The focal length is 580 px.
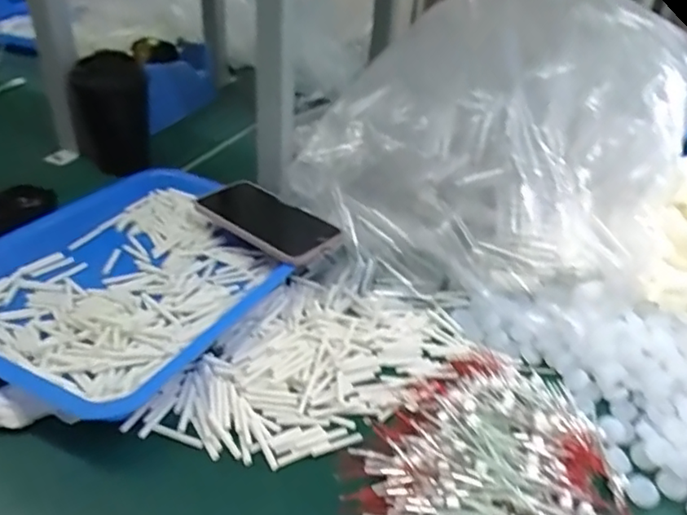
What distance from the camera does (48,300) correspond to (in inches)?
20.35

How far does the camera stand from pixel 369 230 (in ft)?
1.927

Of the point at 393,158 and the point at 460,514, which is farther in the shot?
the point at 393,158

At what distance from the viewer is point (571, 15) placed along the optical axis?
62.3 cm

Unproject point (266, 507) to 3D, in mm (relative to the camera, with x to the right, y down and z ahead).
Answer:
(-53, 174, 405)

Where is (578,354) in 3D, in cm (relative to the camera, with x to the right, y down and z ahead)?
(20.9, 8.7, 50.5)

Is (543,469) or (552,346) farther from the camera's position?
(552,346)

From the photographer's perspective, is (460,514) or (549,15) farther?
(549,15)

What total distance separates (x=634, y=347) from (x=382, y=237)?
254 millimetres

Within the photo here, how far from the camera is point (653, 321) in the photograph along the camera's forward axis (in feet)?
1.709

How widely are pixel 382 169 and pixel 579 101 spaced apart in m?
0.230

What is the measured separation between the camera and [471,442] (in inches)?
16.21

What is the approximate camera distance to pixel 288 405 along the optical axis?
1.492ft

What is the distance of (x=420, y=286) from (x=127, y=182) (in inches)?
13.53

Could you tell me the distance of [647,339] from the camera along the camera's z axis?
0.500 metres

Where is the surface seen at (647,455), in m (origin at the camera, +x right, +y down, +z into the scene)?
(0.233, 0.152, 0.434)

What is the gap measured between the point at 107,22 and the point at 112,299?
0.520 metres

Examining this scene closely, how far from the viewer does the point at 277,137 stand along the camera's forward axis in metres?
0.622

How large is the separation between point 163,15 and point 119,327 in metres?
0.604

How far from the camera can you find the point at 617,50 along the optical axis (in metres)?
0.655

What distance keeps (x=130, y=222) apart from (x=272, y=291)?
7.55 inches

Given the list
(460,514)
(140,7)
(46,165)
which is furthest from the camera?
(140,7)

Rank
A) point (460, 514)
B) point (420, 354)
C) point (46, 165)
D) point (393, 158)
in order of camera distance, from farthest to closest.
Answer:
point (46, 165), point (393, 158), point (420, 354), point (460, 514)
